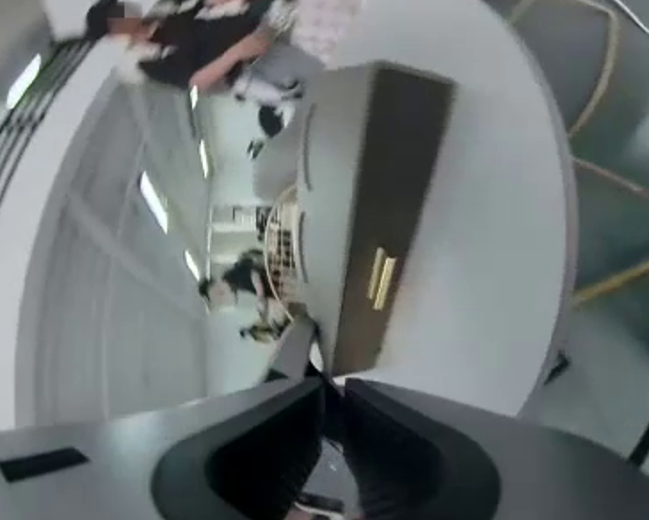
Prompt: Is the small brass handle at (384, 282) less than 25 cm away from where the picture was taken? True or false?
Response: True.

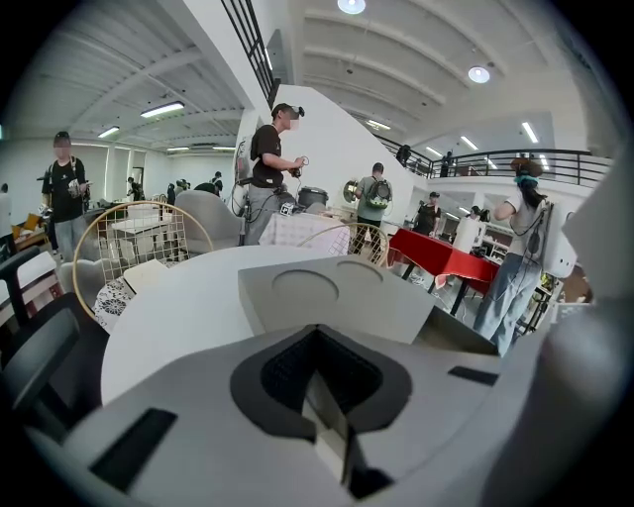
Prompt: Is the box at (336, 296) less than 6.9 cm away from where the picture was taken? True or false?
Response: False.

